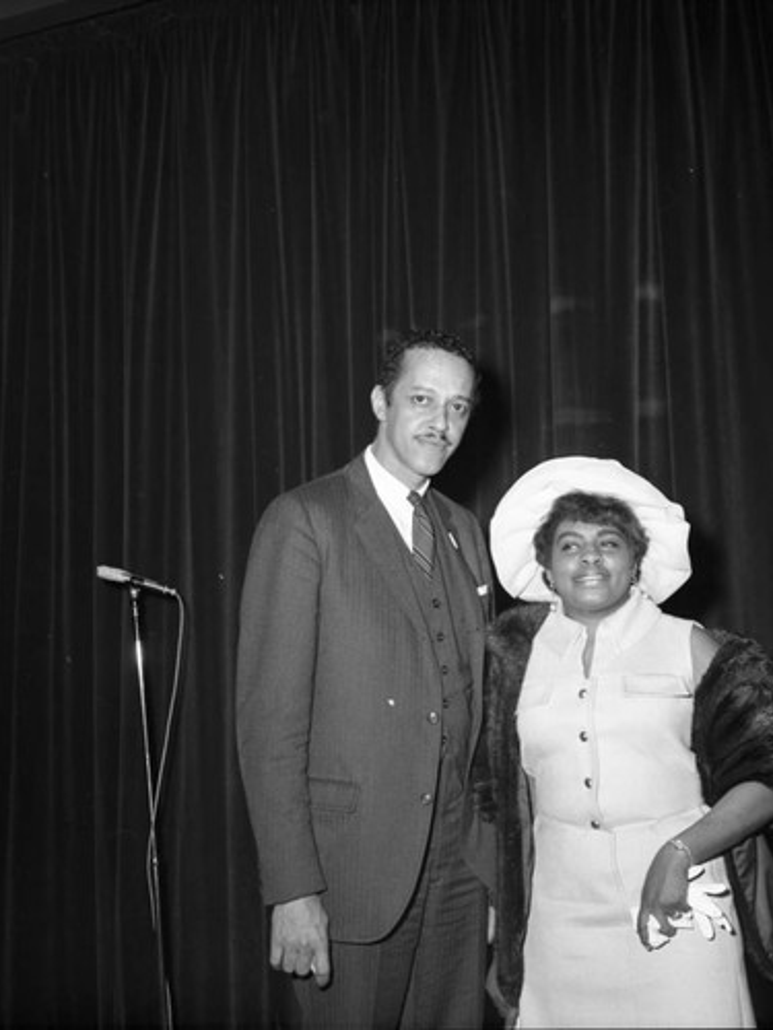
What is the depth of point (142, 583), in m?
2.937
